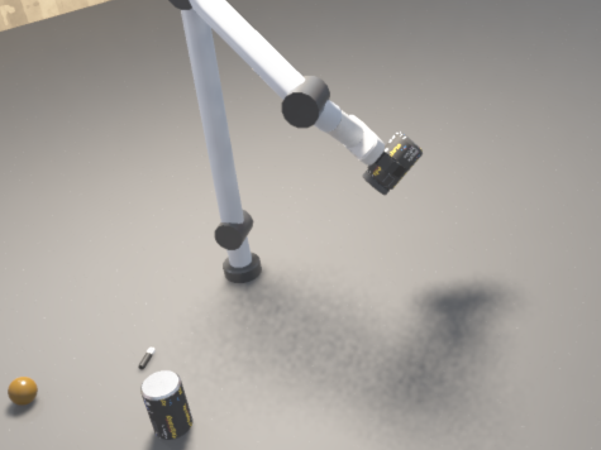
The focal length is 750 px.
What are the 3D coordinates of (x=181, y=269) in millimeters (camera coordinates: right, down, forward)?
(-293, 111, 1854)

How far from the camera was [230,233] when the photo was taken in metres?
1.701

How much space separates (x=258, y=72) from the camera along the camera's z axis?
4.472 feet

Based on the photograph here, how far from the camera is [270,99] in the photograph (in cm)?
272.5

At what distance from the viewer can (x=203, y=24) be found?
4.807ft

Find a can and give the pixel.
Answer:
[166,405]

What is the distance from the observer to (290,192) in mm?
2113

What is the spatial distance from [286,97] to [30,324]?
2.857ft

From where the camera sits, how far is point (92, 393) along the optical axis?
59.54 inches

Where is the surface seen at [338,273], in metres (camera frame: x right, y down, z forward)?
(0.089, 0.114, 1.751)

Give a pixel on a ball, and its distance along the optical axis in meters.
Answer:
[22, 391], 1.479 meters

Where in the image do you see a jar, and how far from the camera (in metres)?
(401,156), 1.492 metres

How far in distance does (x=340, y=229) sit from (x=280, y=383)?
22.01 inches

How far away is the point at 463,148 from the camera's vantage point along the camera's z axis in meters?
2.199

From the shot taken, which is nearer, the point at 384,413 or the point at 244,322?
the point at 384,413

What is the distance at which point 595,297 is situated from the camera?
1.554 meters

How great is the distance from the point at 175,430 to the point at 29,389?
1.104ft

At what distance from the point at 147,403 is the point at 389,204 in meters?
0.908
